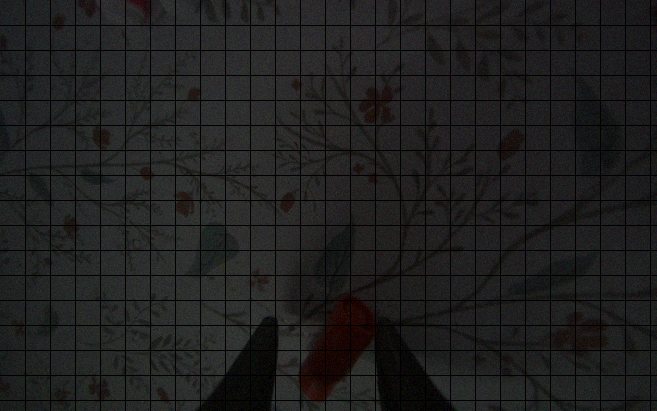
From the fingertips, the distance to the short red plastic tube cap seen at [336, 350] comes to 0.9 cm.
